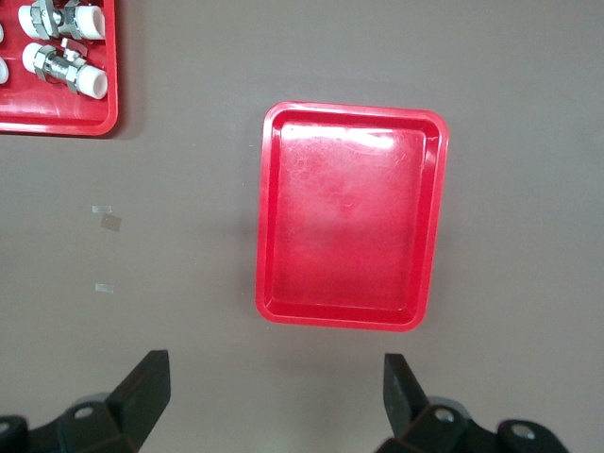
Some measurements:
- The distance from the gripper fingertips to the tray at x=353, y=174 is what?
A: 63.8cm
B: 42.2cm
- B
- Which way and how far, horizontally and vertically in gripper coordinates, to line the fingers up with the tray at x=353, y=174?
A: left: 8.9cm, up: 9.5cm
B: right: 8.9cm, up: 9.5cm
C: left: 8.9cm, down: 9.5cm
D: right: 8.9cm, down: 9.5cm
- B
